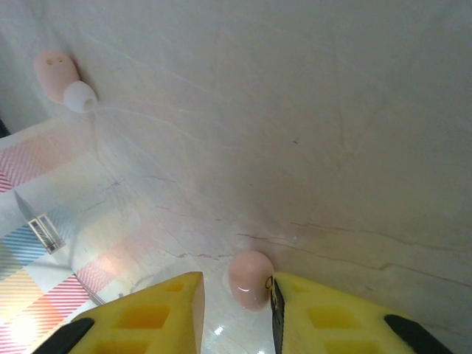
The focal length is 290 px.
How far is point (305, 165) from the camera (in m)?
0.068
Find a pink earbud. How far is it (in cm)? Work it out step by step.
Position in the image: (248, 279)
Opposite edges: (244, 307), (255, 250)
Apparent size = sqrt((255 - 244)**2 + (307 - 250)**2) = 58 px
Actual size ~ 2.0 cm
Depth = focal length * actual size / apparent size = 290 * 2.0 / 58 = 10.0 cm
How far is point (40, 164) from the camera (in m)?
0.282
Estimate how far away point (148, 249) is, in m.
0.186
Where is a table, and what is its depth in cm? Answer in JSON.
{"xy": [332, 110], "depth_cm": 5.7}
